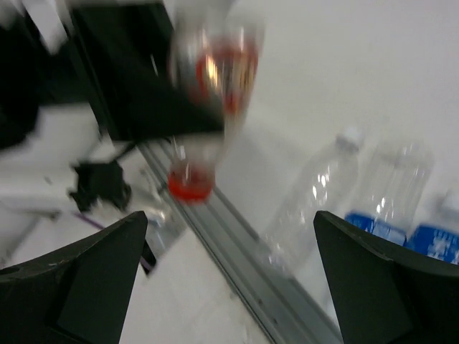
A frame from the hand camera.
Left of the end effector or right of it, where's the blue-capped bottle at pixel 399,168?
right
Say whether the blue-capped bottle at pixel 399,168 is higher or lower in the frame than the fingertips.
higher
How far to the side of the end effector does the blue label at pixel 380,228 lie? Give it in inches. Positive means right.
6.1
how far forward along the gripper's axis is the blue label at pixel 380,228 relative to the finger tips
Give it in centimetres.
6.8
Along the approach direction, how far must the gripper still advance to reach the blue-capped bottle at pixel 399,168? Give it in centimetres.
15.6
